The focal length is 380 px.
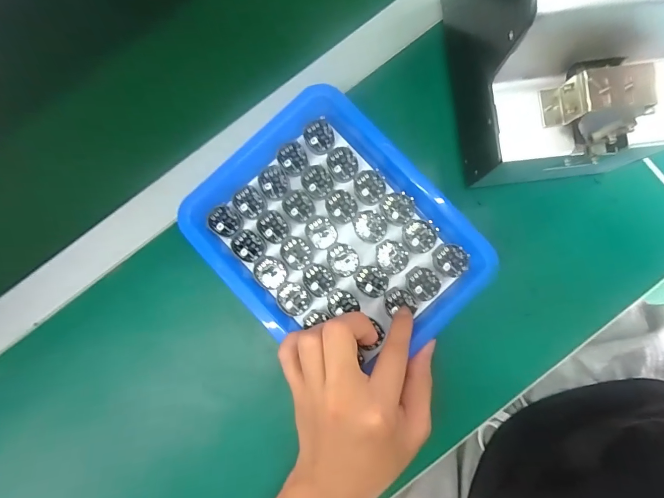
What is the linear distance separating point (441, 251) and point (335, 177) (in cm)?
10.8

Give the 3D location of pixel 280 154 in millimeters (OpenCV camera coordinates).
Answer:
(-44, -80, 322)

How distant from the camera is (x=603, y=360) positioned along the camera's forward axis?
0.390 m

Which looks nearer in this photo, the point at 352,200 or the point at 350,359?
the point at 350,359

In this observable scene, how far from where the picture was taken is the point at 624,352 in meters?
0.384

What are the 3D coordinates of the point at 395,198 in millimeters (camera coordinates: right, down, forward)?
(53, -42, 313)

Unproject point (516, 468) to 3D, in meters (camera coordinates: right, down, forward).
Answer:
(0.177, 0.210, 0.357)

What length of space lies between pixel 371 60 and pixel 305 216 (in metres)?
0.157

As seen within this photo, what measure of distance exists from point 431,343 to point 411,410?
2.03 inches

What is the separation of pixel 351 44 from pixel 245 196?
172 mm

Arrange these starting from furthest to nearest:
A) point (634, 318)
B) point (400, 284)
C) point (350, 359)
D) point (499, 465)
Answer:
point (634, 318)
point (499, 465)
point (400, 284)
point (350, 359)

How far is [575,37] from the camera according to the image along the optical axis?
9.16 inches

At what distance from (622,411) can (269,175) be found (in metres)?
0.384

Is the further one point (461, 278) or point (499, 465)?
point (499, 465)

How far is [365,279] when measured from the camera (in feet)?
1.013

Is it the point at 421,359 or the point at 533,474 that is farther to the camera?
the point at 533,474

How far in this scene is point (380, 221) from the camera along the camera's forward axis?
31.3cm

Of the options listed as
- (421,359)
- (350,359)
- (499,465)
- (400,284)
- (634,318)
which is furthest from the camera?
(634,318)

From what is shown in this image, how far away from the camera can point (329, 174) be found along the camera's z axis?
1.046ft

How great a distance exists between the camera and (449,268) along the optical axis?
1.000ft

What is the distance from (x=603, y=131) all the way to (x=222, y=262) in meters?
0.289

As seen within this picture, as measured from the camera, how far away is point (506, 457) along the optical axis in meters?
0.372

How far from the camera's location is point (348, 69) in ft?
1.124
